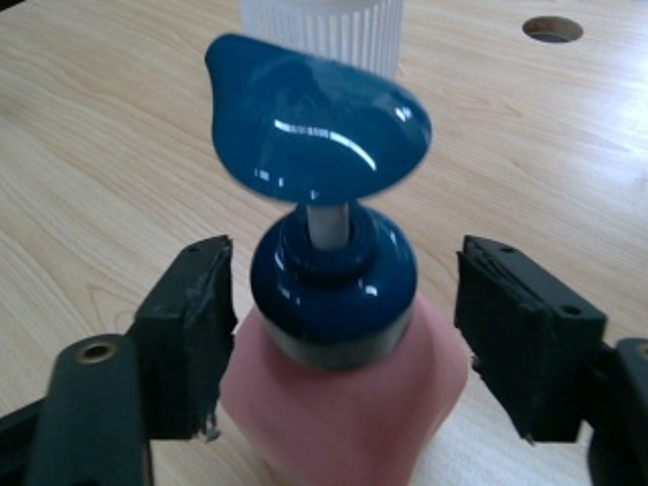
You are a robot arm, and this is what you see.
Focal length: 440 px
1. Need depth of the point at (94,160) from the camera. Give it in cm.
32.5
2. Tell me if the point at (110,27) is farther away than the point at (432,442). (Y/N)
Y.
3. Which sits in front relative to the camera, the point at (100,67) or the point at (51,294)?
point at (51,294)
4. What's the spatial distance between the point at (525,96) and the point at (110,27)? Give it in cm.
41.8
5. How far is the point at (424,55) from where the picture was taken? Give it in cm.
38.1
